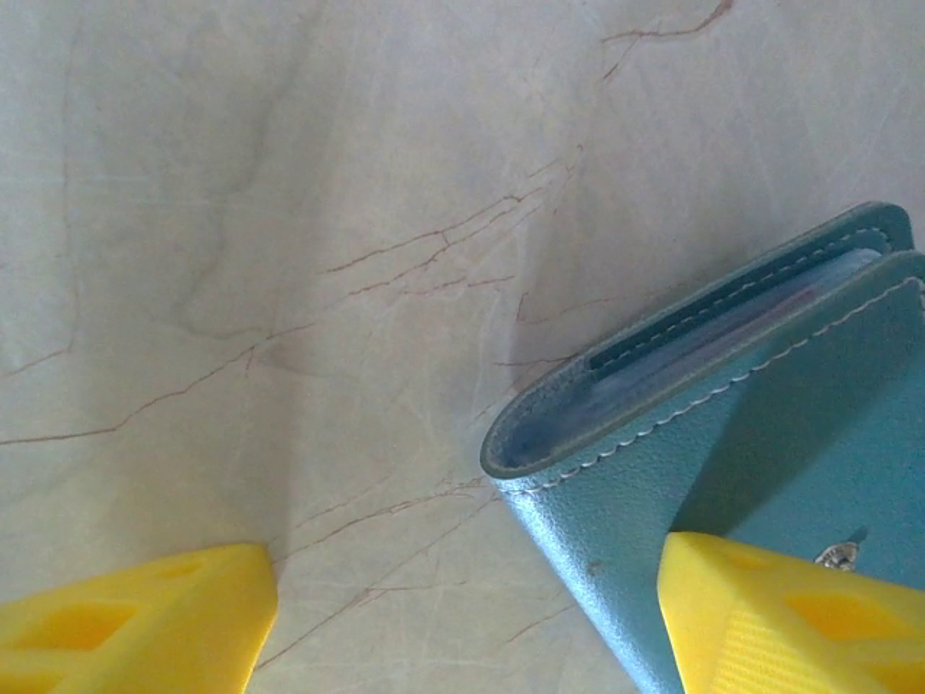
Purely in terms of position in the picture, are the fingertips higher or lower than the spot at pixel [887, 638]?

Higher.

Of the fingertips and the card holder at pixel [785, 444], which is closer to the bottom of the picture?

The fingertips.

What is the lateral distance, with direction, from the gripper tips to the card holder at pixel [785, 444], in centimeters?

5.1 centimeters to the right.

